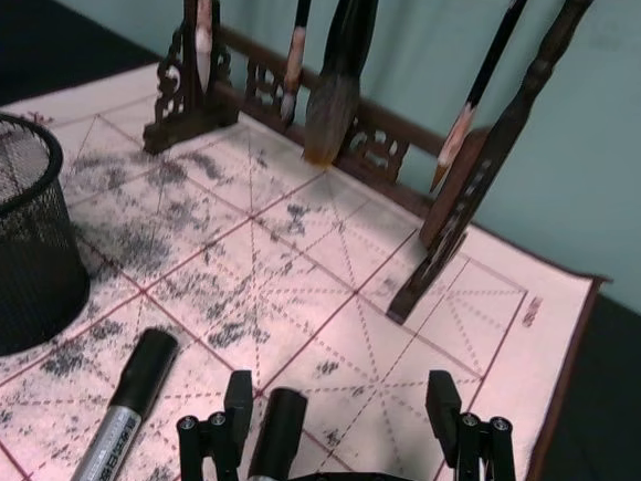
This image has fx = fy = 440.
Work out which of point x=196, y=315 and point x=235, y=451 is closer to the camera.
point x=235, y=451
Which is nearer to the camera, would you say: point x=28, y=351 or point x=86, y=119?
point x=28, y=351
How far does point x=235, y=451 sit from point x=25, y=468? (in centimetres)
13.4 cm
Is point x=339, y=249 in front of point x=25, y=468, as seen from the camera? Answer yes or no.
no
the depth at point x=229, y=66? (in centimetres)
38.8 cm
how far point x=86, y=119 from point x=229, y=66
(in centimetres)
13.9 cm
